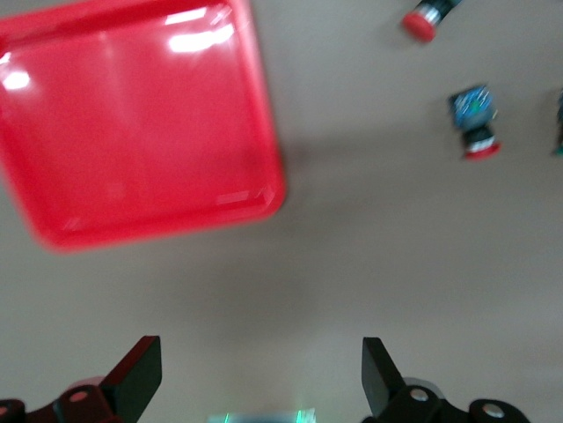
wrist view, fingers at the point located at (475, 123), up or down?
up
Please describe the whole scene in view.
A shiny red tray lies on a plain grey surface at the upper left, with a few small dark objects with coloured ends at the upper right. Two black gripper fingers reach in from the bottom corners, and part of a shiny greenish item shows at the bottom edge between them.
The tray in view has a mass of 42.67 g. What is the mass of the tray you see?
42.67 g
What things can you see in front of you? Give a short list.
A tray, small dark objects with coloured ends, a shiny greenish item, gripper fingers
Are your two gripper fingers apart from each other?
Yes, there is a clear gap between them.
